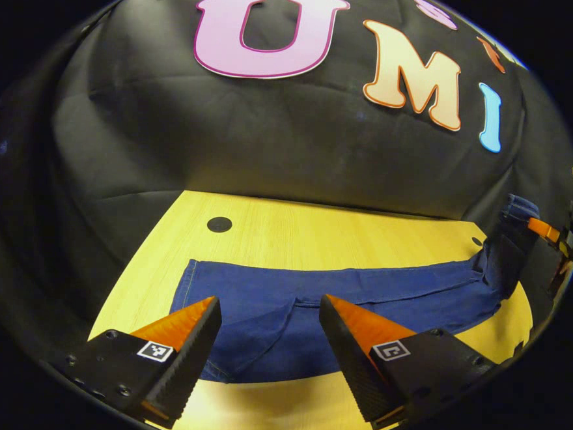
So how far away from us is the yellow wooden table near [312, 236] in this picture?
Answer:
It's 449 mm away.
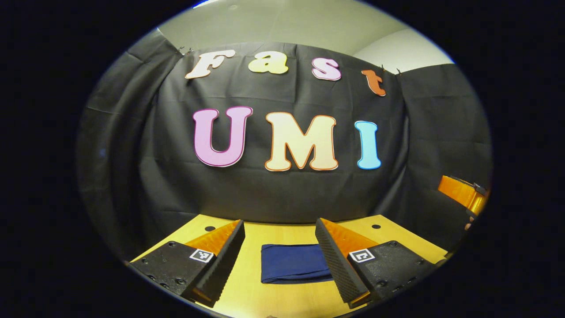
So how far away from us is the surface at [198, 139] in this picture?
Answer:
It's 545 mm away.
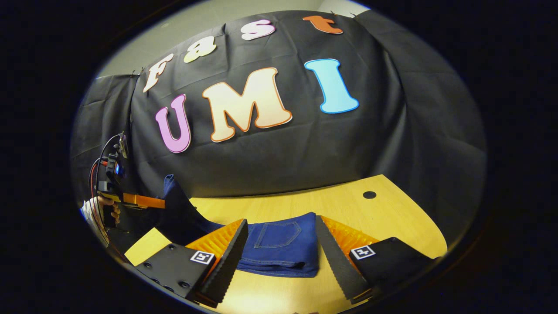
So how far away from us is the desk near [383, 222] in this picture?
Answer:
It's 291 mm away.
